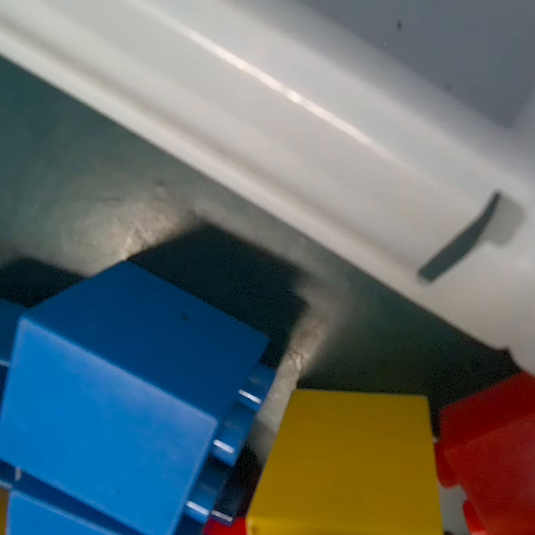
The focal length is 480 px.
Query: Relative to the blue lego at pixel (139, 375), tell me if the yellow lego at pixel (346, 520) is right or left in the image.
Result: right
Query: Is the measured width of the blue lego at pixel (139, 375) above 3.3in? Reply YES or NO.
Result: NO.
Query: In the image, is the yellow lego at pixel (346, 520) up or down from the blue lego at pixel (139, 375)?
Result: down
